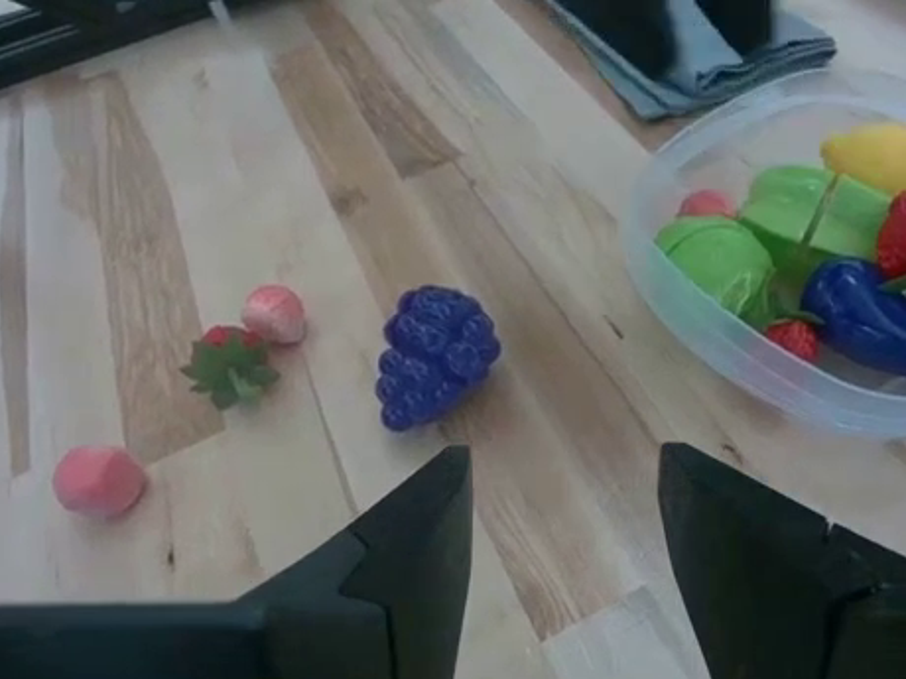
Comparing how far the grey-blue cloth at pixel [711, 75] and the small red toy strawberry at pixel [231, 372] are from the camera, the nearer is the small red toy strawberry.
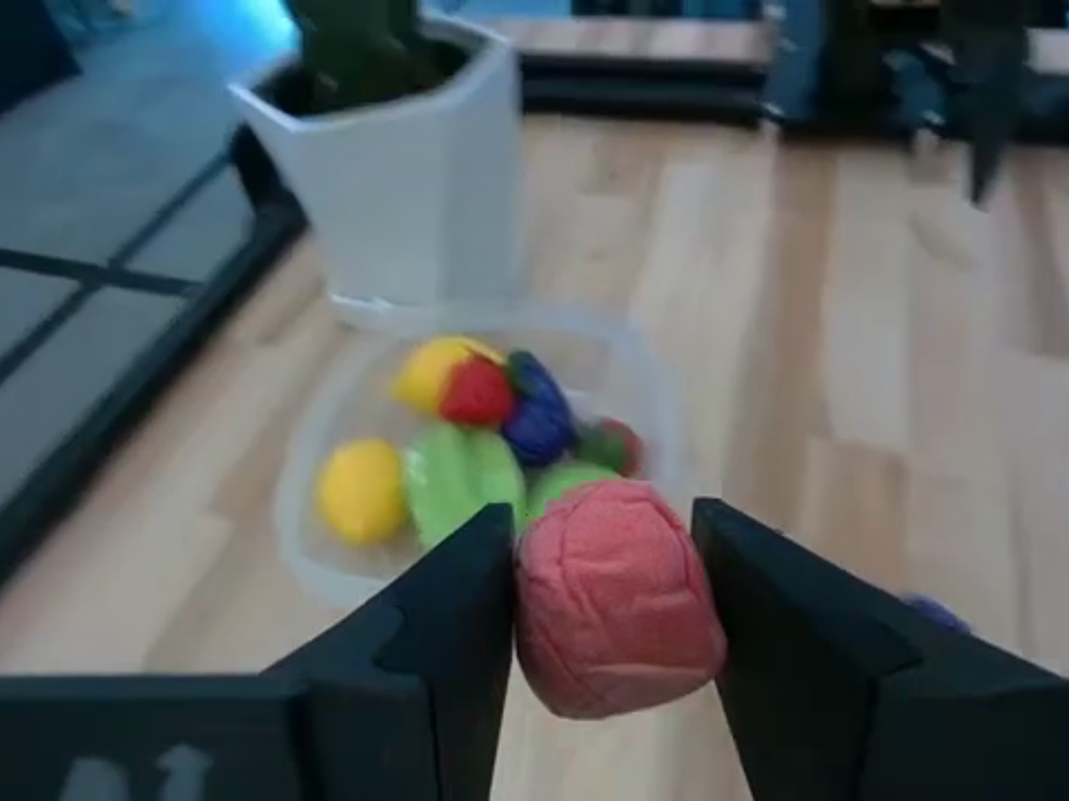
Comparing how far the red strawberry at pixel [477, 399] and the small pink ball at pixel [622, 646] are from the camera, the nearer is the small pink ball.
